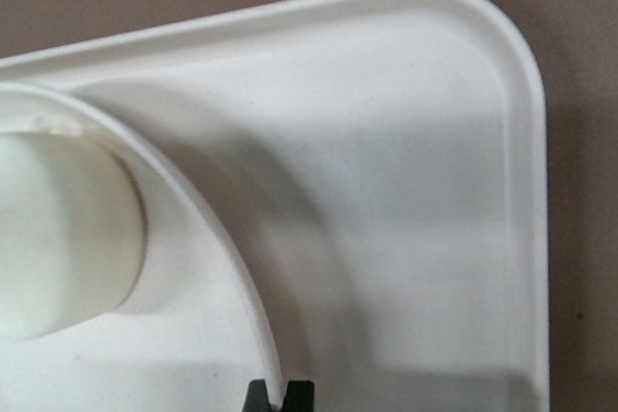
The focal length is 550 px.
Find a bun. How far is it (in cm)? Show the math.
Position in the image: (50, 237)
Edges: (57, 134), (57, 330)
Apparent size = 330 - 134 = 196 px
Real size: about 6.0 cm
Distance from the camera = focal length * real size / apparent size = 550 * 6.0 / 196 = 16.8 cm
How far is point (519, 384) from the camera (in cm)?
14.0
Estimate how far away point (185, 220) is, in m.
0.18
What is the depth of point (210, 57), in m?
0.17
